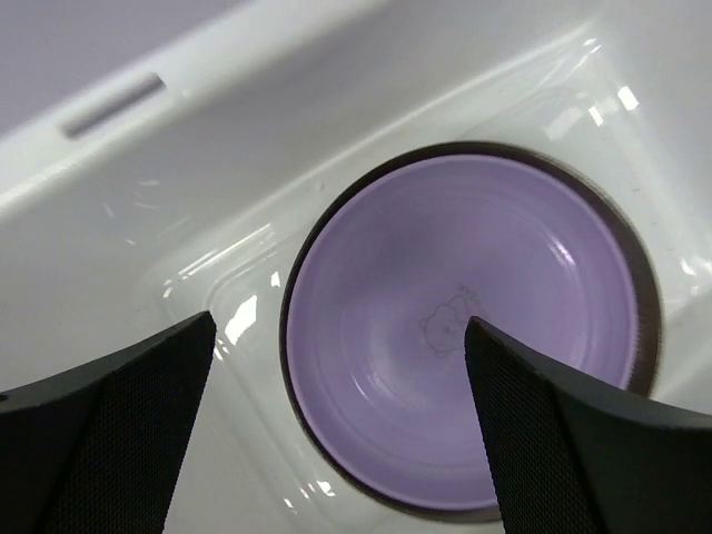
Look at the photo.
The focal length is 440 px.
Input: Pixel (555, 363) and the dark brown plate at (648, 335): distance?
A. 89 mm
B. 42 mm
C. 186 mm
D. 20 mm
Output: C
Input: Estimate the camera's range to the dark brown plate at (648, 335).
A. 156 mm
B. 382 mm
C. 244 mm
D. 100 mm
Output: C
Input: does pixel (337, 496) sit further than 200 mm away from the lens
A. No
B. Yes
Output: B
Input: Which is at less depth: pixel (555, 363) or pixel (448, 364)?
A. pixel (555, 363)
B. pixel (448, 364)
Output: A
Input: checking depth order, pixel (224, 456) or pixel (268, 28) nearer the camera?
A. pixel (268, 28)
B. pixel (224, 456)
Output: A
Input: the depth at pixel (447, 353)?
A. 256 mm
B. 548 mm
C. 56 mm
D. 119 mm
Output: A
